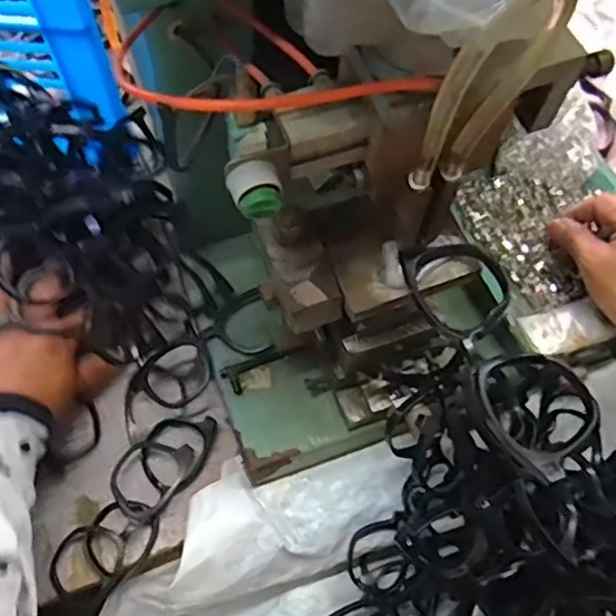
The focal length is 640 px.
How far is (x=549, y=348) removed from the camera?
1.539ft

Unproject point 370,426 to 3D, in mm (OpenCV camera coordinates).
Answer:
(42, 84, 463)

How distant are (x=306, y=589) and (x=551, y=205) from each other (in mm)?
369

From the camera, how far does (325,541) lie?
0.469m

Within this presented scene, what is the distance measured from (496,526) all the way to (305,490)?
0.135m

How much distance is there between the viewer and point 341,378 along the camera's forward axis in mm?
441

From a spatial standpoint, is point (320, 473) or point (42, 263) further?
point (320, 473)

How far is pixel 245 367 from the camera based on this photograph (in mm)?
482

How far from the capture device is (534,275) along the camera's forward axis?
0.510 m

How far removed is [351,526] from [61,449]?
9.02 inches

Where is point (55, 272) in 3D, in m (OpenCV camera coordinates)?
(-0.184, -0.026, 0.446)

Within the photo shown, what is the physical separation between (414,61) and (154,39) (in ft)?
0.529

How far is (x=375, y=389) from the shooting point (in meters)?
0.452

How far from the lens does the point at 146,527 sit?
18.11 inches

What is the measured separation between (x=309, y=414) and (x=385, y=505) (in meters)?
0.087

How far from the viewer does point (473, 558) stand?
412mm

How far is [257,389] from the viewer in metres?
0.475

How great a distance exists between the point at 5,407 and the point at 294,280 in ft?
0.655

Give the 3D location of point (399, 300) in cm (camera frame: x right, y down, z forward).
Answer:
(4.9, -0.4, 36.2)
